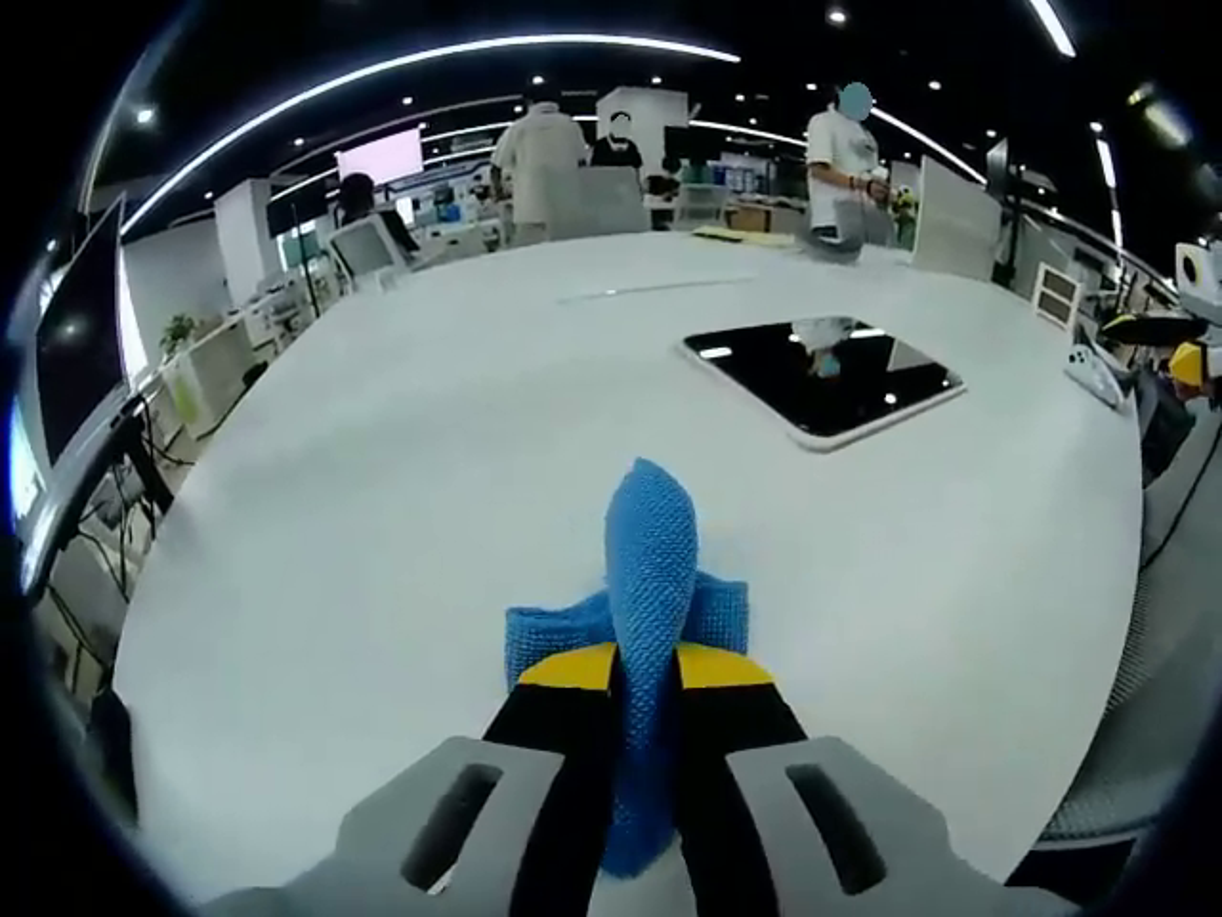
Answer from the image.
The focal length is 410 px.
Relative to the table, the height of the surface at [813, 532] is zero inches.
